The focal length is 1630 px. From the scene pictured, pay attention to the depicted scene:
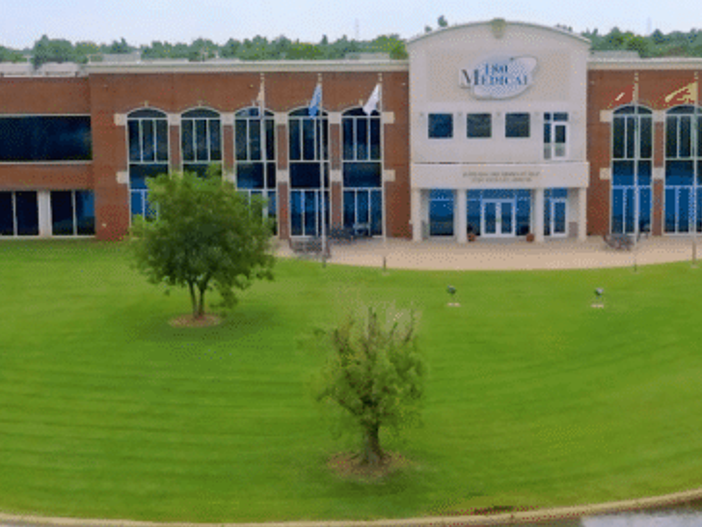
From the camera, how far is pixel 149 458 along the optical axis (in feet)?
111

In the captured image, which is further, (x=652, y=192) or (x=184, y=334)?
(x=652, y=192)

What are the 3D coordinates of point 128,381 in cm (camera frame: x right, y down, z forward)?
(-523, 277, 3887)

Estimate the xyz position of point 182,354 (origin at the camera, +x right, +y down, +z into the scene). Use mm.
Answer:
(-4167, 2248, 40826)

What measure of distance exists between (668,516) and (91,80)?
34.1 metres

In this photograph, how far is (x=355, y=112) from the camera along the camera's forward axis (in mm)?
59244

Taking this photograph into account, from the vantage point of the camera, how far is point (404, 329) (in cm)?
3205

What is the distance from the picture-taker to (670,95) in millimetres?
57972

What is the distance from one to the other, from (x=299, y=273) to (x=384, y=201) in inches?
368

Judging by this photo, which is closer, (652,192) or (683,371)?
(683,371)

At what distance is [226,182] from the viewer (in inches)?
1724

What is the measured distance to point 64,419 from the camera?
1433 inches

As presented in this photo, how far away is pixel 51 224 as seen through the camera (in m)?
61.0

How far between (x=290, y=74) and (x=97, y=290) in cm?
1379

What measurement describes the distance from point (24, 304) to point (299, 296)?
7779mm

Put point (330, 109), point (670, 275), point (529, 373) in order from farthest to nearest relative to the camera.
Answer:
1. point (330, 109)
2. point (670, 275)
3. point (529, 373)

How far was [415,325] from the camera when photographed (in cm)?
3232

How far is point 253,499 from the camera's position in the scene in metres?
31.7

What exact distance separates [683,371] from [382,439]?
9216 millimetres

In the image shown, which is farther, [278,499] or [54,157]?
[54,157]

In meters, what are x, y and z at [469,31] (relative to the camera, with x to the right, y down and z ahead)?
(4.20, -8.19, 57.35)

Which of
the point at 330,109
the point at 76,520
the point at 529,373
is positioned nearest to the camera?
the point at 76,520

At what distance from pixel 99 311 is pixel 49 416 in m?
9.17
